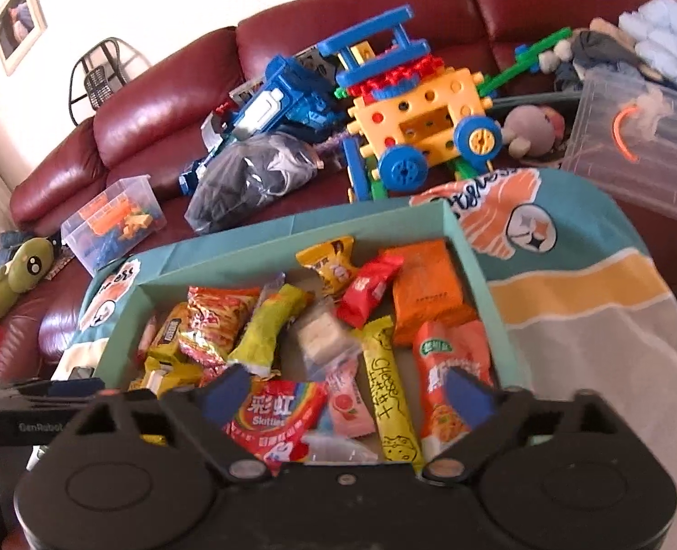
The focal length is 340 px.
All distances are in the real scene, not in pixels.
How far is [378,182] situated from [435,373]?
0.335 meters

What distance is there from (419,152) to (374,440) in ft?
1.220

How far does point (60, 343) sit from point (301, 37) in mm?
1084

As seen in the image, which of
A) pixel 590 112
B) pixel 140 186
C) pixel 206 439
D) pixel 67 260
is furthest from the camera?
pixel 67 260

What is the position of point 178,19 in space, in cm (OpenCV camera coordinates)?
(-61.6, -98.8, 91.6)

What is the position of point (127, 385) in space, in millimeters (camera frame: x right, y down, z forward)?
(-242, 123, 318)

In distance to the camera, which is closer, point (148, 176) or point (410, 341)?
point (410, 341)

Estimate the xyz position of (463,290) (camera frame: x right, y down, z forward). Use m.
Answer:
(0.107, 0.013, 0.277)

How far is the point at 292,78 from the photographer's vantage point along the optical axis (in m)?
0.627

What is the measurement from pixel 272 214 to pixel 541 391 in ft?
1.715

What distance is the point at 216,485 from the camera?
0.050 m

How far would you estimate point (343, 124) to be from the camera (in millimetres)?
706

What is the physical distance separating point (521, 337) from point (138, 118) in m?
1.276

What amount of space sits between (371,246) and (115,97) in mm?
1299

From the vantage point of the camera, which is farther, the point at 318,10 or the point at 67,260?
the point at 67,260

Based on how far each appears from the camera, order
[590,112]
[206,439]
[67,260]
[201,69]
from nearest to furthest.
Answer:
[206,439], [590,112], [201,69], [67,260]

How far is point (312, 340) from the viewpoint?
0.898 ft

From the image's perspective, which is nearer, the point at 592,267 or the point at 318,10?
the point at 592,267

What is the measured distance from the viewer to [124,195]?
0.670 meters

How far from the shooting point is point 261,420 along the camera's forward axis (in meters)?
0.234

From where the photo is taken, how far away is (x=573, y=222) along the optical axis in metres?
0.271

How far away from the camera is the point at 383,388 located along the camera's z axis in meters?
0.220

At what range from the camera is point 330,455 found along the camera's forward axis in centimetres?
19.6
